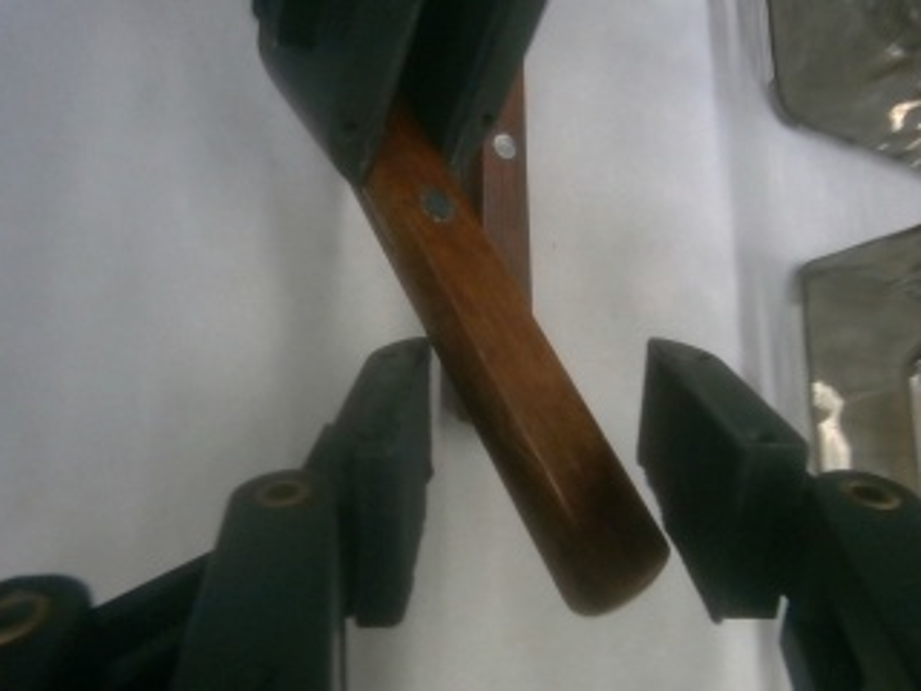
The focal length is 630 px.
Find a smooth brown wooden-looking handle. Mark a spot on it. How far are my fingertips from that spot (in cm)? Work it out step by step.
Where the fingertips would meet: at (529, 394), depth ≈ 11.2 cm
Smooth brown wooden-looking handle: at (597, 536), depth ≈ 8.3 cm
Ahead = object depth - fingertip depth = 8.3 - 11.2 = -2.9 cm
Right of the fingertips ≈ 0.7 cm
Down from the fingertips ≈ 1.7 cm
Distance = √(ahead² + right² + down²) = √((-2.9)² + 0.7² + 1.7²) = 3.4 cm
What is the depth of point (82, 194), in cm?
10.9
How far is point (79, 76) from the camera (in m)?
0.111
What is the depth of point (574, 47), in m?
0.168
